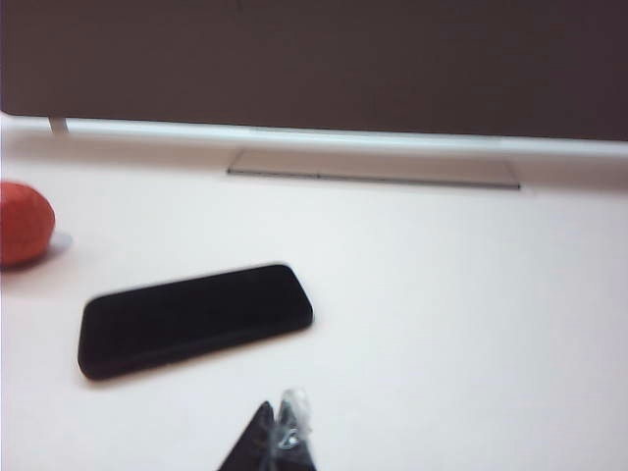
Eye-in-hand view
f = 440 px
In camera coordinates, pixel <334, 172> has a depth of 59.3cm.
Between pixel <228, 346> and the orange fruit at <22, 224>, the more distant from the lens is the orange fruit at <22, 224>.
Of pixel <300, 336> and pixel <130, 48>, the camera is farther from pixel <130, 48>.
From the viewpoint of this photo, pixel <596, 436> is 26.0cm away.
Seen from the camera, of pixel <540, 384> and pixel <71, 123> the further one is pixel <71, 123>.
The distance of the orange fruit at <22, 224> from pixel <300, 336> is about 25.9cm.
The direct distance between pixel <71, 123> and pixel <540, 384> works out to 78.5cm.
